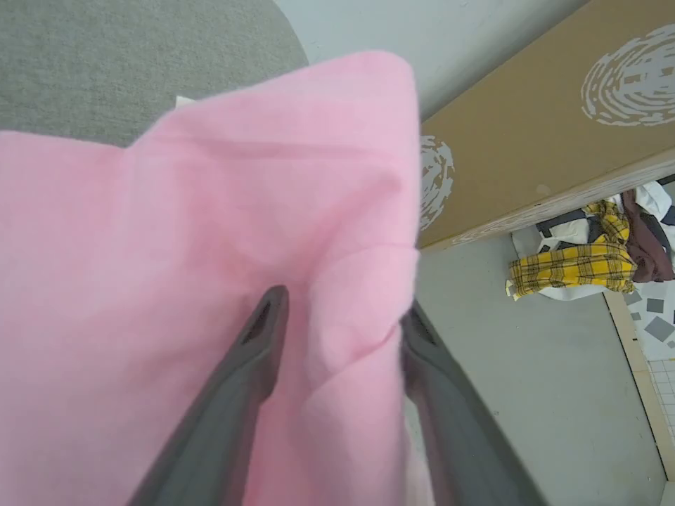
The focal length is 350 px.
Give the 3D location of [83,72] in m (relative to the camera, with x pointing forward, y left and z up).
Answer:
(0.168, 0.127, 0.090)

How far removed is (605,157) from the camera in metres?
0.436

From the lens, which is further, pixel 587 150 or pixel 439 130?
pixel 439 130

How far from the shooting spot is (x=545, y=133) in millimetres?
500

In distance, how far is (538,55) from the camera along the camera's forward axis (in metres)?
0.529

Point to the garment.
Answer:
[103,281]

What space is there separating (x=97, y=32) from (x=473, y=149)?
592 millimetres

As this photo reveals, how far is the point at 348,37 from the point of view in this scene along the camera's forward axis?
49.0 centimetres

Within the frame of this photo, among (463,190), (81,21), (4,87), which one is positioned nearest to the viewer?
(4,87)

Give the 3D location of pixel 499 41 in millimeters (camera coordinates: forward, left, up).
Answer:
(584, -279, 366)

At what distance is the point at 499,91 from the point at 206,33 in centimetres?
51.2

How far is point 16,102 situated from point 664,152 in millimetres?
584

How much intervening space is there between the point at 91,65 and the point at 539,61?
597 millimetres

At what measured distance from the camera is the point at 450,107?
662 millimetres

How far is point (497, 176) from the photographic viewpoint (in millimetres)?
583

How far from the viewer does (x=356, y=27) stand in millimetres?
482

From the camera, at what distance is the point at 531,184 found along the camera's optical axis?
1.729 feet

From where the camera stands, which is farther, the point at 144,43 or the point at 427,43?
the point at 427,43
